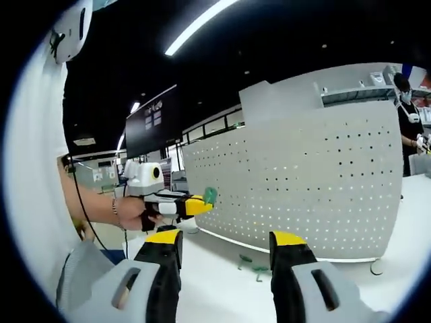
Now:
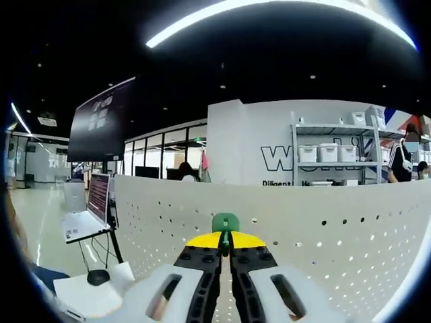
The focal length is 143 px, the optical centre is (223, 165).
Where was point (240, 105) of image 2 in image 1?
[267, 85]
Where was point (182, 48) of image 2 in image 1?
[198, 47]
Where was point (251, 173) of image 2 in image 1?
hidden
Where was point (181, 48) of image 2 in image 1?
[197, 48]
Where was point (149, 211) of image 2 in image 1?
[211, 155]
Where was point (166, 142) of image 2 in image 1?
[207, 133]
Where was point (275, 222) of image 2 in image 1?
[268, 135]
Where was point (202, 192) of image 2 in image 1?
[237, 132]
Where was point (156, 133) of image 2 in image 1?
[196, 126]
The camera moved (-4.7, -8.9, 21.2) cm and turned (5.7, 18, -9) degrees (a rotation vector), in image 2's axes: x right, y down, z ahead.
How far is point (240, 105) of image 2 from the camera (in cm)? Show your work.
Same point in image 1: (267, 85)
Lens distortion: too large to triangulate
Depth by eye ≈ 273.5 cm
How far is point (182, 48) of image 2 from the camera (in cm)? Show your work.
Same point in image 1: (198, 47)
Lens distortion: too large to triangulate
Depth by eye ≈ 153.6 cm
